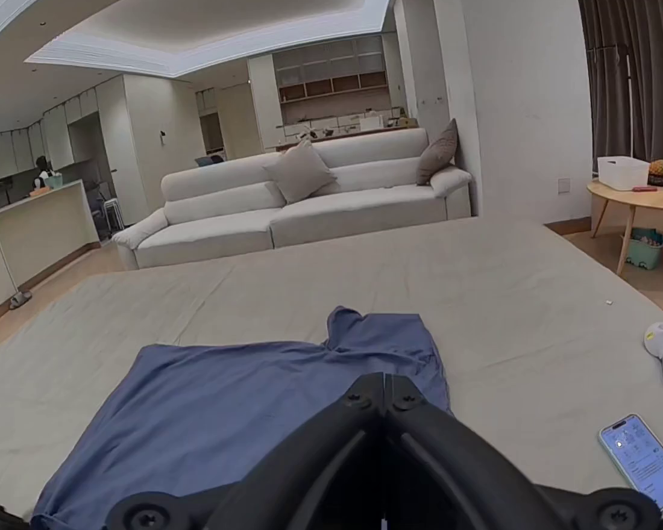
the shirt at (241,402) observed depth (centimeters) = 57
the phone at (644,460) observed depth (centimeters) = 26
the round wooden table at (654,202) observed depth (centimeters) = 107
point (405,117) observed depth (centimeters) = 428
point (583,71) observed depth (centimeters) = 146
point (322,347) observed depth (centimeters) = 67
